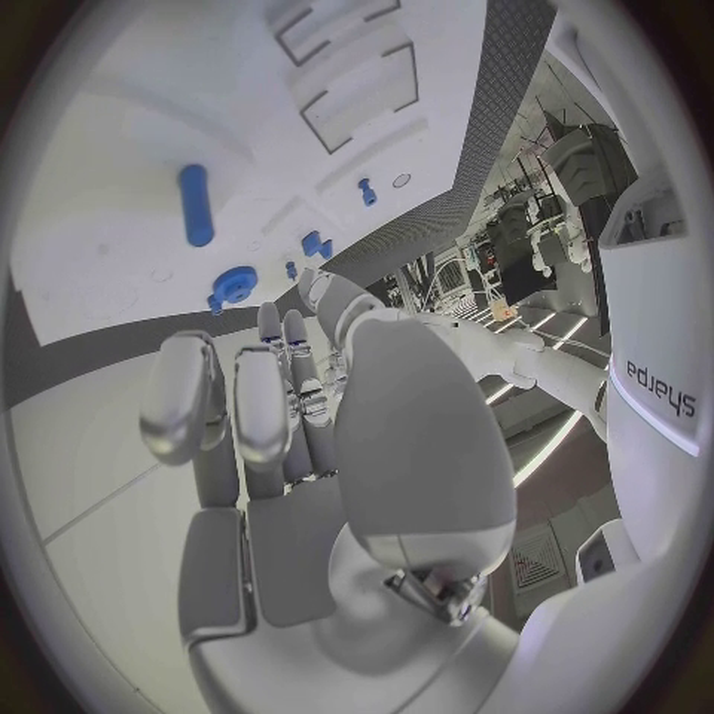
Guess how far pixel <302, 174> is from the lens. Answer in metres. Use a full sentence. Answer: Relative to the camera, pixel <302, 174> sits at a depth of 0.136 m.
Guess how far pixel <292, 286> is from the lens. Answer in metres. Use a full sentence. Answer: Relative to the camera, pixel <292, 286> sits at a depth of 0.364 m.
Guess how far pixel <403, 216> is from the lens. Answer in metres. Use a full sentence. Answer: Relative to the camera, pixel <403, 216> sits at a depth of 0.289 m.
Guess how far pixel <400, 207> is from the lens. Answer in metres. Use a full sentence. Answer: Relative to the camera, pixel <400, 207> sits at a depth of 0.250 m.
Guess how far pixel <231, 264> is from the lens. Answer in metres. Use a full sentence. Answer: Relative to the camera, pixel <231, 264> sits at a depth of 0.200 m.
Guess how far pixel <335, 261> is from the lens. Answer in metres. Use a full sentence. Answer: Relative to the camera, pixel <335, 261> sits at a depth of 0.358 m.
